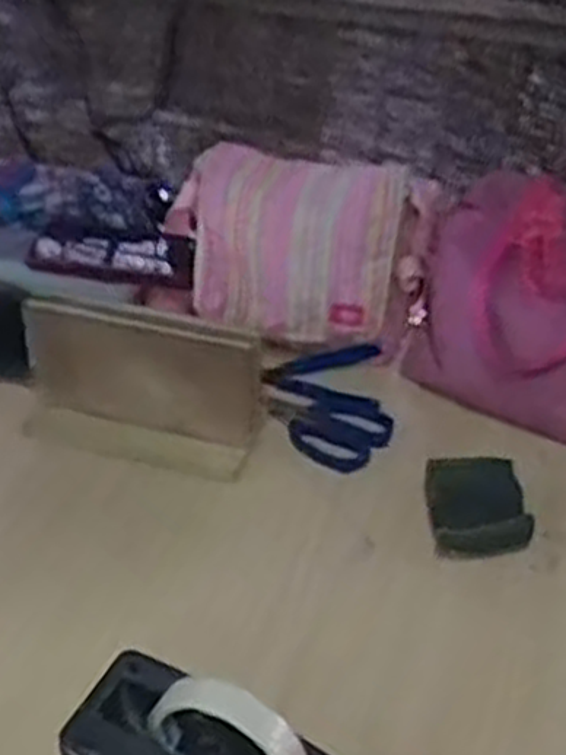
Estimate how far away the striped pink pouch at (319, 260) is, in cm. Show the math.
Edges: (165, 220), (424, 254)
Physical span ≈ 23.2 cm
Span in pixels = sqrt((424 - 165)^2 + (254 - 220)^2) = 261 px
Focal length ≈ 1080 px
Distance from the camera = focal length * physical span / span in pixels = 1080 * 23.2 / 261 = 96.0 cm
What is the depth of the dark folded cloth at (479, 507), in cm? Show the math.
Edges: (427, 515), (533, 516)
Physical span ≈ 8.2 cm
Span in pixels = sqrt((533 - 427)^2 + (516 - 515)^2) = 106 px
Distance from the camera = focal length * physical span / span in pixels = 1080 * 8.2 / 106 = 83.5 cm
